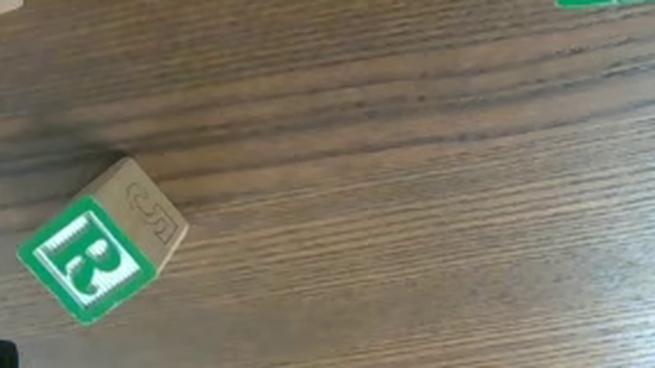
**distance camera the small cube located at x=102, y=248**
8.1 in

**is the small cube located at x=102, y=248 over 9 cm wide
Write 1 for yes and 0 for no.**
0

